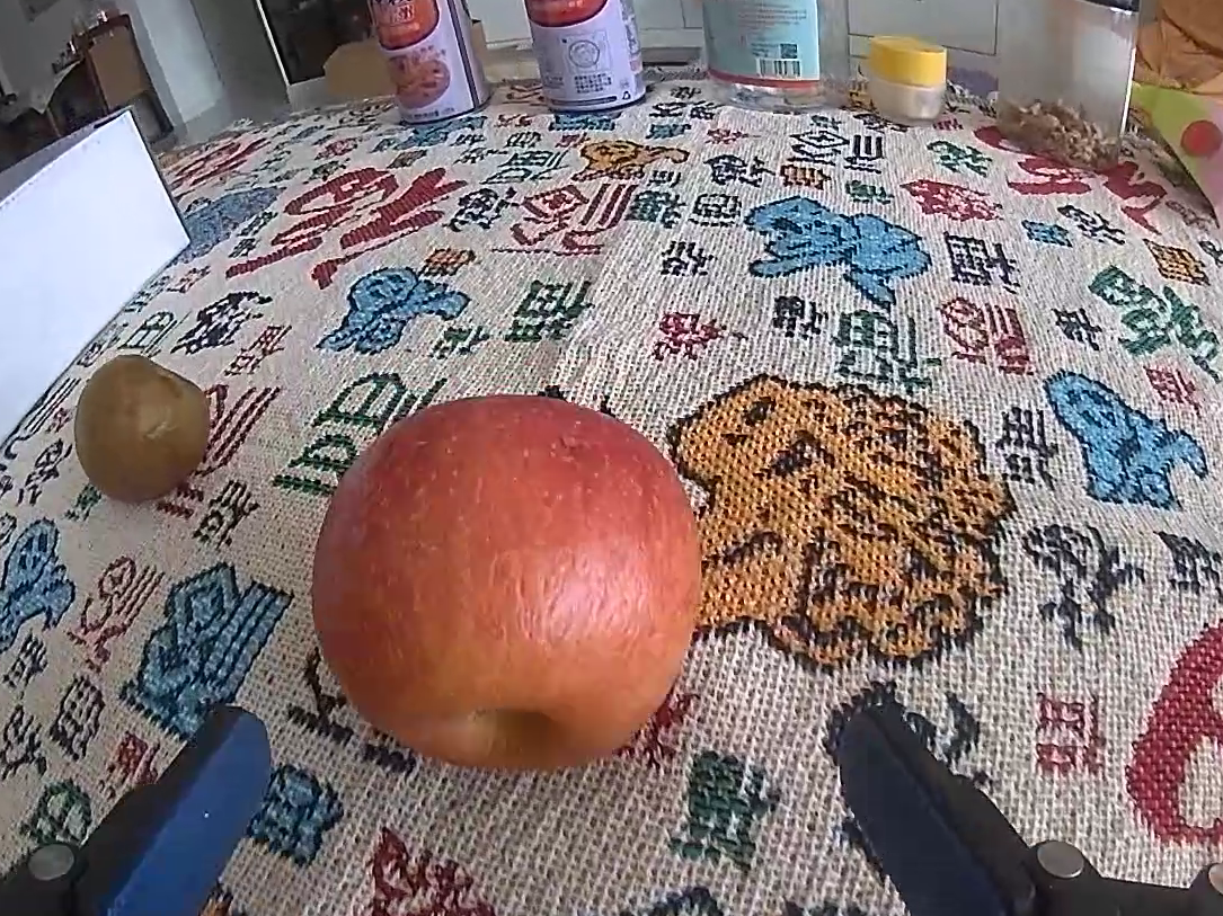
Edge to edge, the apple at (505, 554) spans 62 millimetres.
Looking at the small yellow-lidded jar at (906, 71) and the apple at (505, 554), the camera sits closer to the apple.
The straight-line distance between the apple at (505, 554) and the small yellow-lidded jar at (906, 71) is 375 millimetres.
